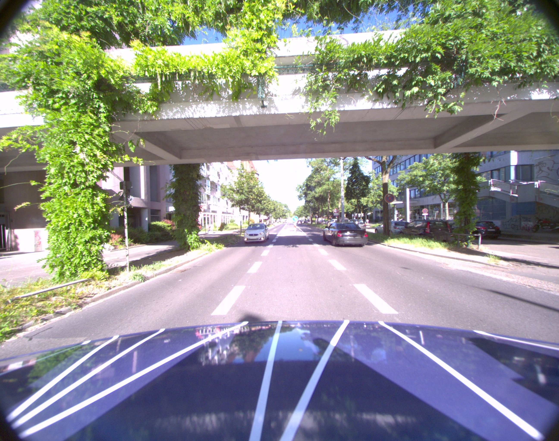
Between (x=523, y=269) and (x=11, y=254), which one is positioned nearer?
(x=523, y=269)

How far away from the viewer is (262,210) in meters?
33.9

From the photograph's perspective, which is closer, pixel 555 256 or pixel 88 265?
pixel 88 265

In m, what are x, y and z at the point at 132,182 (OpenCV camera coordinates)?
(-12.87, -3.51, 17.09)

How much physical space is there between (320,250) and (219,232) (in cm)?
2030

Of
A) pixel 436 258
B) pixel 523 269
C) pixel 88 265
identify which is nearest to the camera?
pixel 88 265

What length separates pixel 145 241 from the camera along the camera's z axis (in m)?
12.9

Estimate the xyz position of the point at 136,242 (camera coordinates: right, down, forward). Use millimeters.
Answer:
(-9505, 1311, 12947)

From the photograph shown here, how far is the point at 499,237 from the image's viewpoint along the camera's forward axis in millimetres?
14666

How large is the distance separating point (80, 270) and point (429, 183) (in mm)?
29840

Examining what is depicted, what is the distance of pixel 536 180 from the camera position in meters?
15.8

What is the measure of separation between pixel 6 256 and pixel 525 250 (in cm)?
2673

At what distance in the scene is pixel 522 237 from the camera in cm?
1425

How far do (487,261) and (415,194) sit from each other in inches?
1695

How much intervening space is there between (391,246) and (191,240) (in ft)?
36.2

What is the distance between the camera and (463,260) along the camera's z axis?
797cm

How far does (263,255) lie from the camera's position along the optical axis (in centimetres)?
999

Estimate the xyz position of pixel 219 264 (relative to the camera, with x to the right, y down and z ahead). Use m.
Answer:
(-2.61, 1.77, 8.42)

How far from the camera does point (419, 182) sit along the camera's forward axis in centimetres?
2538

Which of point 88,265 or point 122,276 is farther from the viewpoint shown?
point 122,276

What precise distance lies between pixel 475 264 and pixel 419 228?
6.21 meters

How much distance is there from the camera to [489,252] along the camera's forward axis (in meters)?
9.70

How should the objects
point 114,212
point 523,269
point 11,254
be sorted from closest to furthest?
point 114,212 → point 523,269 → point 11,254
